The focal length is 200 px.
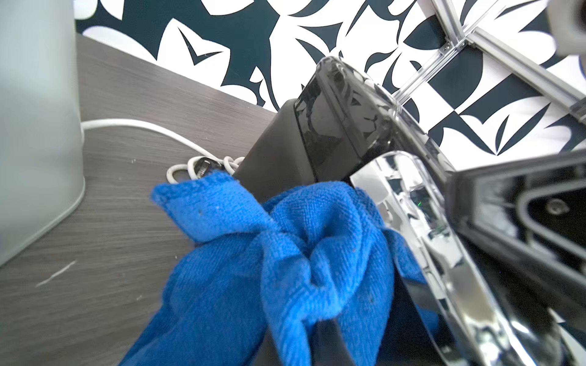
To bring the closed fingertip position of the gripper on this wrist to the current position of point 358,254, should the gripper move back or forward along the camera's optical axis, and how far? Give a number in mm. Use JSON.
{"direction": "back", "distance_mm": 24}

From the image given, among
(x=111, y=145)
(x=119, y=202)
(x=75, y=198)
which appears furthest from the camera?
(x=111, y=145)

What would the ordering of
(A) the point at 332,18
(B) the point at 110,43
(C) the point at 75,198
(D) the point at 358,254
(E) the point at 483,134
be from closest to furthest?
(D) the point at 358,254
(C) the point at 75,198
(B) the point at 110,43
(A) the point at 332,18
(E) the point at 483,134

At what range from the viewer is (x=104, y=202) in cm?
20.8

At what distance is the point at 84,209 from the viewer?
195mm

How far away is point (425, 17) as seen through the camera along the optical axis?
53.2 cm

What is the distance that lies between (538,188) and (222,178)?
0.102 m

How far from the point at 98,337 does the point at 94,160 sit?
16.4cm

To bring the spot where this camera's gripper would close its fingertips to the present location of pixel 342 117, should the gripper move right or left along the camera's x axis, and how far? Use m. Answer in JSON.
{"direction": "right", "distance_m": 0.025}

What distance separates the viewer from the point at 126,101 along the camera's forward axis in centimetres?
29.0

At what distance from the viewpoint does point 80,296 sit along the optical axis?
6.45 inches

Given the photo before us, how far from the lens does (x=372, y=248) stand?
0.252 feet

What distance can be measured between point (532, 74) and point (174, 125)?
781 mm

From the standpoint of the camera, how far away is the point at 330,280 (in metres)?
0.065

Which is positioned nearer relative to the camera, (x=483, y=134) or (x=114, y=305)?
(x=114, y=305)

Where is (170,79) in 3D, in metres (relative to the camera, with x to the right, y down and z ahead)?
(-0.233, -0.165, 0.372)

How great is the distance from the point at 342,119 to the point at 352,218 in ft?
0.203

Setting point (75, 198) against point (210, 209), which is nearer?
point (210, 209)

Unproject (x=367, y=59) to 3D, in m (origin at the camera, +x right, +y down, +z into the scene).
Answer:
(0.191, -0.307, 0.573)

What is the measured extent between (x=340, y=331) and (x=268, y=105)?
0.567m

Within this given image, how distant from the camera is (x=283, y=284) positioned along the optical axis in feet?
0.204

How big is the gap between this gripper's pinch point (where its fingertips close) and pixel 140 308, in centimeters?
17.5

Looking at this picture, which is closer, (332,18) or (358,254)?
(358,254)

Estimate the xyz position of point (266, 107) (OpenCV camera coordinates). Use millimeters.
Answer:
(-90, -181, 575)

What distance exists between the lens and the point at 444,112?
63.1 cm

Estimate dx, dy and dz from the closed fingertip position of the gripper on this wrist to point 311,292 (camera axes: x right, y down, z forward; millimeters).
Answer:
(4, -18, -35)

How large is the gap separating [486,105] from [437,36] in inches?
9.07
